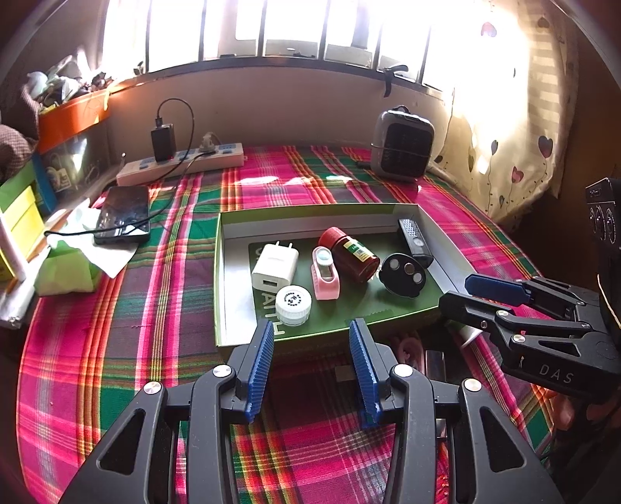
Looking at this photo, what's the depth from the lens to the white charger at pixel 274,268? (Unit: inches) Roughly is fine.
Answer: Close to 8 in.
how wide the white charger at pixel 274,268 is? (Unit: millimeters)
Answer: Something like 33 mm.
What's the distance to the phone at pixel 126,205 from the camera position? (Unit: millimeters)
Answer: The phone at pixel 126,205 sits about 255 mm away.
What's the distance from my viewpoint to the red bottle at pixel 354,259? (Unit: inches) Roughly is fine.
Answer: 8 in from the camera.
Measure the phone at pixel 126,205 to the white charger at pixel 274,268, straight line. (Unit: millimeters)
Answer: Around 249 mm, point to point.
